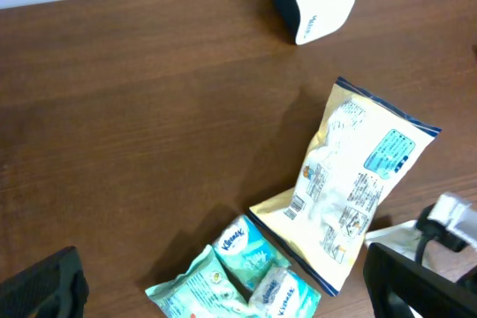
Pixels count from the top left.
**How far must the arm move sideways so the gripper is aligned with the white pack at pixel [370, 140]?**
right 0.17 m

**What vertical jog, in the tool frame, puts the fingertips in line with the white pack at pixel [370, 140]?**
down 0.06 m

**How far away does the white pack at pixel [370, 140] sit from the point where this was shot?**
0.34 m

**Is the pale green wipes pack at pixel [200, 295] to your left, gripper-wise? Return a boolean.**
true

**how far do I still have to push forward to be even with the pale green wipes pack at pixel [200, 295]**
0.13 m

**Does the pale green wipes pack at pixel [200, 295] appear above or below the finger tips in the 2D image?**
below

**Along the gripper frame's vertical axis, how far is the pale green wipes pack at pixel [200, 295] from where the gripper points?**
down 0.18 m

